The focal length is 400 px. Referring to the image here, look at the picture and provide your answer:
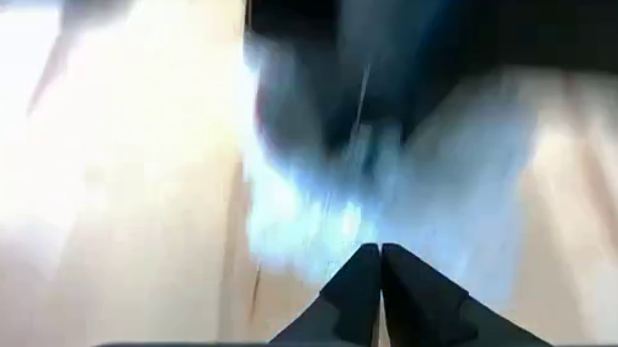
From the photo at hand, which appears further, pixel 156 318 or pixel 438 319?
pixel 156 318

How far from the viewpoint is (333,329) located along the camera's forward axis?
0.060 meters

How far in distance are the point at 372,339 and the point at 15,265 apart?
0.224 m

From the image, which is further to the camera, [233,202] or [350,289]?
[233,202]

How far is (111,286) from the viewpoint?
207 millimetres

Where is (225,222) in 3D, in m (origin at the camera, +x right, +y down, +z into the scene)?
(-0.045, 0.027, 0.220)

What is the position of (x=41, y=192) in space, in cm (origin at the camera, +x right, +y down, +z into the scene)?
(-14.8, 1.1, 23.3)

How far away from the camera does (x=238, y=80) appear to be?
26.3 cm

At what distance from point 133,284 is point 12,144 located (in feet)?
0.387

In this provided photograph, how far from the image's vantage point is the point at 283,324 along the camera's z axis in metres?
0.194

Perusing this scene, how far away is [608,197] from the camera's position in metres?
0.216

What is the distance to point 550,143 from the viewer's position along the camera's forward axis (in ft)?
0.766

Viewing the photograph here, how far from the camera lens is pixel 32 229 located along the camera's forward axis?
0.732 feet

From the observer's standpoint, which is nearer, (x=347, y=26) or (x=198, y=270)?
(x=347, y=26)

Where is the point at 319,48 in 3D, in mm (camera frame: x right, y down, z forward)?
(2, -24, 79)

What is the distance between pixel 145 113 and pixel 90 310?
0.116 metres

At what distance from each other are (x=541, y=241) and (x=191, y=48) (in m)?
0.248

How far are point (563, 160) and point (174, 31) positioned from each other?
266 mm

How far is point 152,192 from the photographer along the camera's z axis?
230mm

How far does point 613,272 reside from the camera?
19.7 cm
